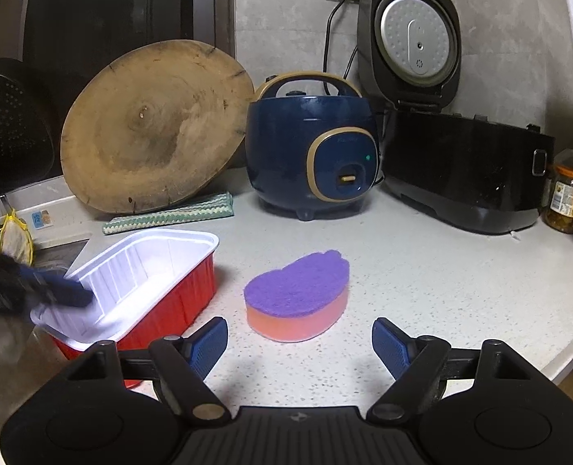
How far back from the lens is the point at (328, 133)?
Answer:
39.8 centimetres
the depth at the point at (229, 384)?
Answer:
19.6 centimetres
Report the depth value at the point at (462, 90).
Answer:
65.1 centimetres
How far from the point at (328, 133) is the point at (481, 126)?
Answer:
22.3 centimetres
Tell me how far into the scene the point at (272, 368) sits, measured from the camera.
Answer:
21.0 centimetres
